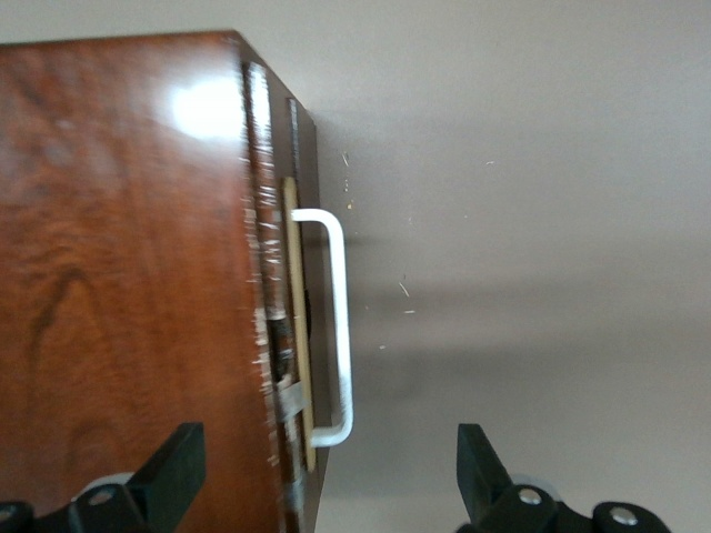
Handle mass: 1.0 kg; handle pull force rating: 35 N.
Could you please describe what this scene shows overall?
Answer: A glossy reddish-brown cabinet or box with a white, bracket-shaped handle on its edge stands in front of a plain grey surface. Small pale flecks are scattered on the grey surface. Two black gripper fingers reach in from the bottom of the view.
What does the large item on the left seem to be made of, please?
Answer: It seems to be made of wood, or a wood-grain material, with a shiny finish.
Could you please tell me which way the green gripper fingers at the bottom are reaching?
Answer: The gripper fingers are black, reaching upward.
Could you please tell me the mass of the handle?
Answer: The handle's mass is given as 1.0 kg.
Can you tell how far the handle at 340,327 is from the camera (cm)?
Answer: ~29 cm.
